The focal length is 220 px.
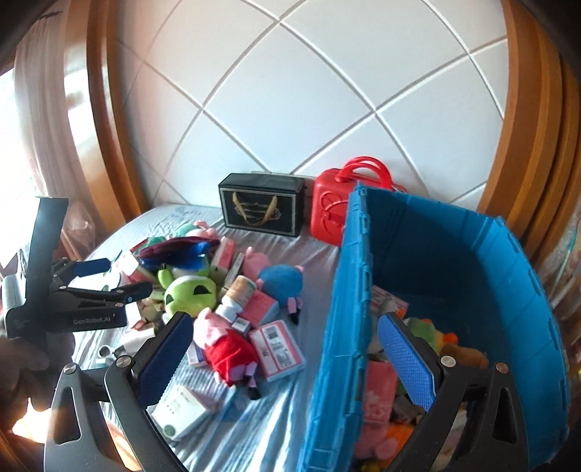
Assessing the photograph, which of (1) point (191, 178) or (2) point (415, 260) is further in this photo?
(1) point (191, 178)

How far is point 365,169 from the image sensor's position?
62.7cm

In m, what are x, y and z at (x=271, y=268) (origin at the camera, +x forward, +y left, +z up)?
(0.565, 0.040, -0.054)

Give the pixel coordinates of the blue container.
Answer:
(337, 326)

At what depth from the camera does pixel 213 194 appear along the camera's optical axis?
95.4cm

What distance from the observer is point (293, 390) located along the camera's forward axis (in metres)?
0.402

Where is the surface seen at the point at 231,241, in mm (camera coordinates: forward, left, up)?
(625, 158, 15)

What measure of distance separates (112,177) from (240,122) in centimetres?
74.8

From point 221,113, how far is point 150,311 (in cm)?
71.2

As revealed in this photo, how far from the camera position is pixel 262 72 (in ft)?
1.855

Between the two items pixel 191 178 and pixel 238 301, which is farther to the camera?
pixel 191 178

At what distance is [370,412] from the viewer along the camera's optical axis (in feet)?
0.900

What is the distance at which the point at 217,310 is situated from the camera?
1.514 ft

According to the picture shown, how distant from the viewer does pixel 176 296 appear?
0.459m

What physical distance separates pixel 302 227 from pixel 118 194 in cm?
98.3

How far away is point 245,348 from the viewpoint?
40.2 centimetres

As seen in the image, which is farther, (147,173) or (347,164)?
(147,173)

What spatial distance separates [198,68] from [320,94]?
0.484 metres
